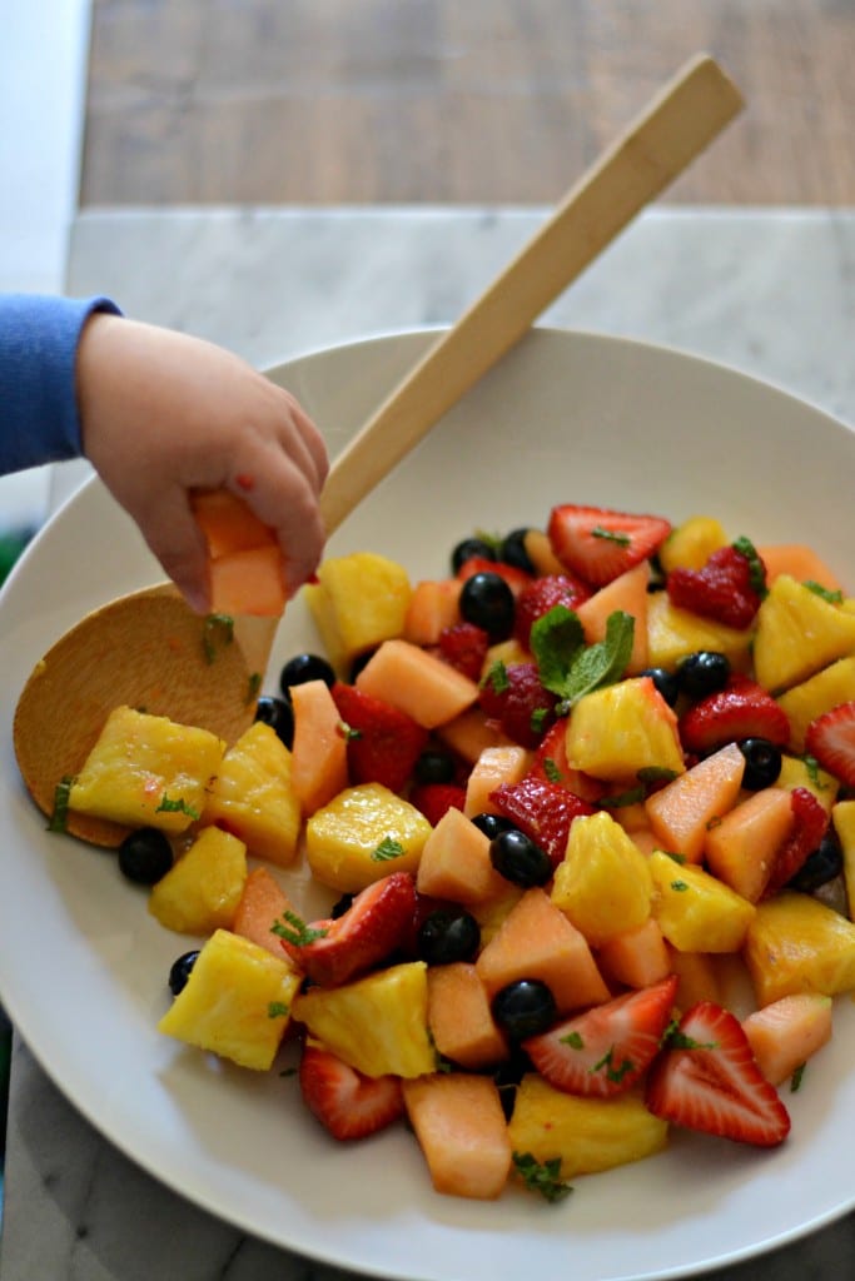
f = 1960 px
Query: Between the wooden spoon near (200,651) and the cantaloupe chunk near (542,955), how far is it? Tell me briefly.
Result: Roughly 0.129 m.
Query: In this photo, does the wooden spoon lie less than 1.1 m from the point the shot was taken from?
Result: yes
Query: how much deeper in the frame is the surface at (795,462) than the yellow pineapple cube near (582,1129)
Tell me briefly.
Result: About 0.118 m.
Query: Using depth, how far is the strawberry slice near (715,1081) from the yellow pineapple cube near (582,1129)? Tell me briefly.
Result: Just about 0.034 m.
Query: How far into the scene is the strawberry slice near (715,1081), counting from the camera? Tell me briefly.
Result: Close to 0.468 m.
